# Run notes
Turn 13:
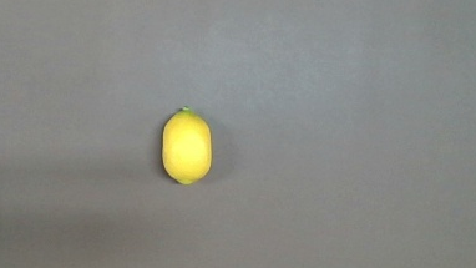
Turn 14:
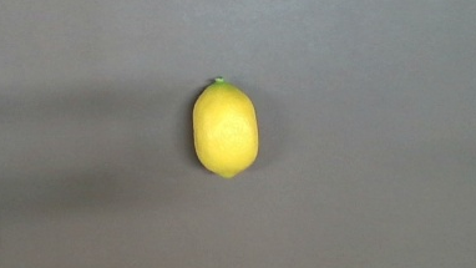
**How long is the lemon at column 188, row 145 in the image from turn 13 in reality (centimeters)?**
9.3 centimetres

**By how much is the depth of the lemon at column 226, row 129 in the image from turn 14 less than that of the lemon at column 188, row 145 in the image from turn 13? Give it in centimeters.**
13.1 centimetres

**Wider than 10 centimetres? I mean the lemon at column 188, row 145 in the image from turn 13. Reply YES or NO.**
NO

